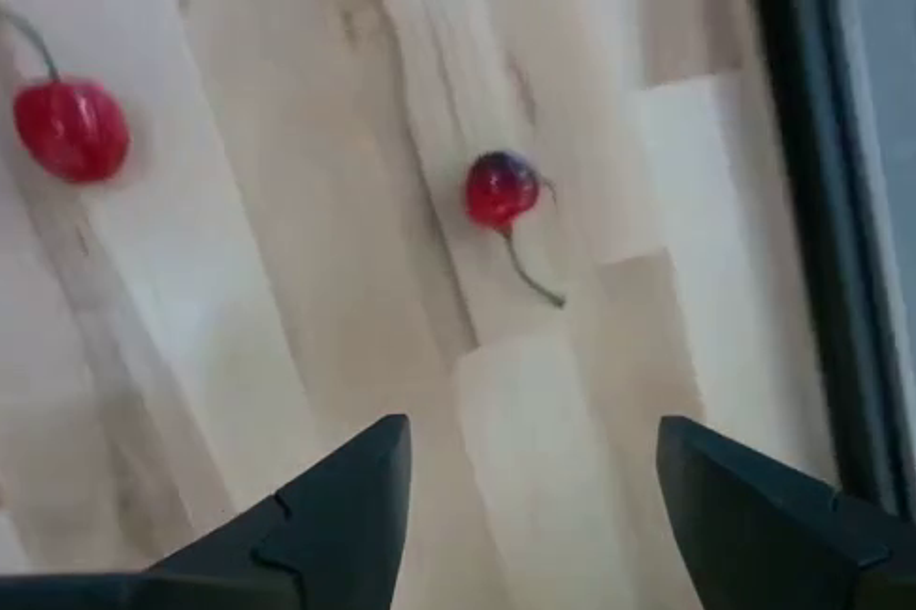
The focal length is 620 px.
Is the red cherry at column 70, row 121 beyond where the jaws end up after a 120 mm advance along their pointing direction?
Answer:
no
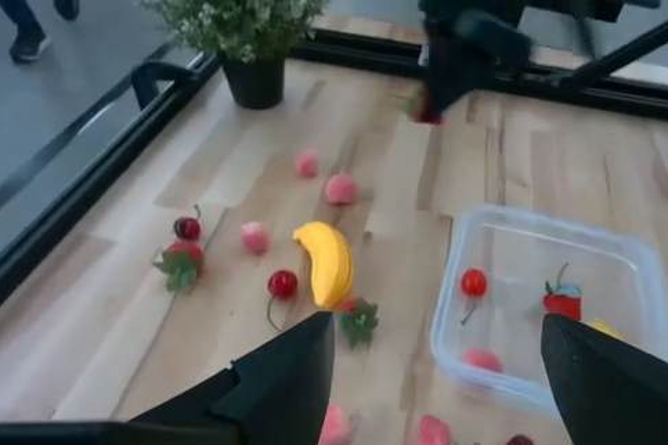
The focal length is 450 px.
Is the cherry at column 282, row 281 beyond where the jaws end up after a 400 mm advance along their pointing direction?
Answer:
no
